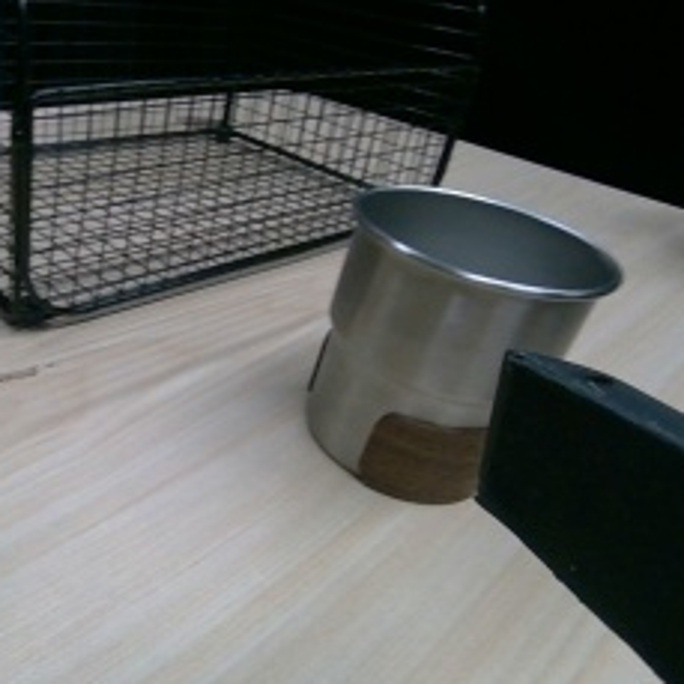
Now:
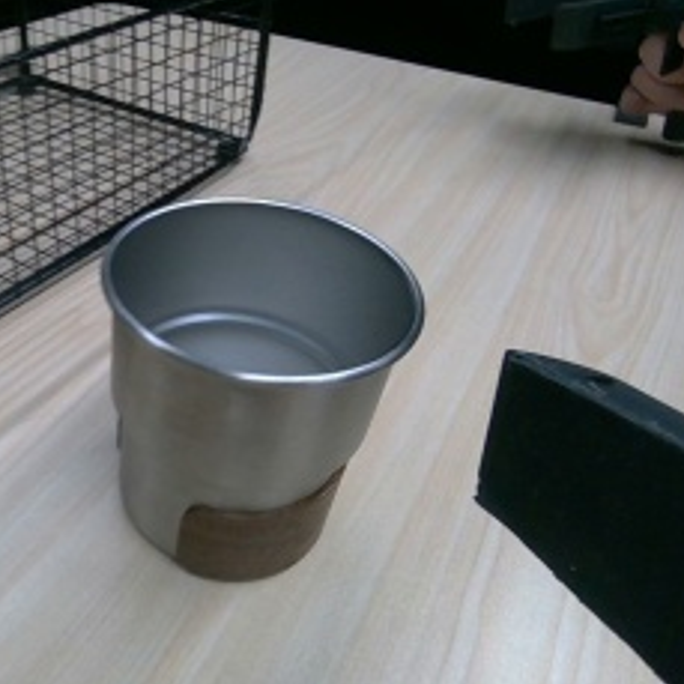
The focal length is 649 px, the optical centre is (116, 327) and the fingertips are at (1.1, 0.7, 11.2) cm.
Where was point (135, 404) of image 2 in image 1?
[362, 315]
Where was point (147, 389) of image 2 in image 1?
[381, 296]
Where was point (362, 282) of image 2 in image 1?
[555, 259]
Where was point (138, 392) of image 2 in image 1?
[369, 303]
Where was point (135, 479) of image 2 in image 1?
[335, 394]
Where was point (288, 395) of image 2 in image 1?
[497, 306]
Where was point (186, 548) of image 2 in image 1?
[371, 455]
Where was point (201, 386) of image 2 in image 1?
[430, 287]
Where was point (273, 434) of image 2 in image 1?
[476, 341]
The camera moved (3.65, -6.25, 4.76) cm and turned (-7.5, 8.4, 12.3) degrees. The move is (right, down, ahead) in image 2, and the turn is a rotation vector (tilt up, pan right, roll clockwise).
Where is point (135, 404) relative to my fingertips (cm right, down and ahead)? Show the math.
In image 1: (362, 315)
Lens distortion: small
With the camera's turn undone = (362, 315) rotated by (7.5, -8.4, -12.3) degrees = (245, 191)
Parallax in y = 191 - 404 = -213 px
Pixels from centre = 191 - 327 = -136 px
Depth = (focal length * move down - pixels from centre * move ahead) / parallax = (649 * (-6.25) - (-136) * 4.76) / (-213) = (-4056.25 - (-647.36)) / (-213) = -3408.89 / (-213) = 16.0 cm
Right of the camera = (x - centre x) * depth / focal length = (135 - 116) * 16.0 / 649 = 0.5 cm
Down from the camera = (y - centre y) * depth / focal length = (404 - 327) * 16.0 / 649 = 1.9 cm
Offset = (right, down, depth) - fingertips = (0.5, 1.9, 16.0) - (1.1, 0.7, 11.2) = (-0.6, 1.2, 4.8) cm
Would closing now pinch that exact spot? no
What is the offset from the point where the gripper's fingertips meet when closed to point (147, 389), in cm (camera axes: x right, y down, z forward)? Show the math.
In image 1: (381, 296)
Lens distortion: small
With the camera's turn undone = (381, 296) rotated by (7.5, -8.4, -12.3) degrees = (259, 169)
Parallax in y = 169 - 389 = -220 px
Pixels from centre = 169 - 327 = -158 px
Depth = (focal length * move down - pixels from centre * move ahead) / parallax = (649 * (-6.25) - (-158) * 4.76) / (-220) = (-4056.25 - (-752.08)) / (-220) = -3304.17 / (-220) = 15.0 cm
Right of the camera = (x - centre x) * depth / focal length = (147 - 116) * 15.0 / 649 = 0.7 cm
Down from the camera = (y - centre y) * depth / focal length = (389 - 327) * 15.0 / 649 = 1.4 cm
Offset = (right, down, depth) - fingertips = (0.7, 1.4, 15.0) - (1.1, 0.7, 11.2) = (-0.4, 0.7, 3.8) cm
Would closing now pinch that exact spot? no
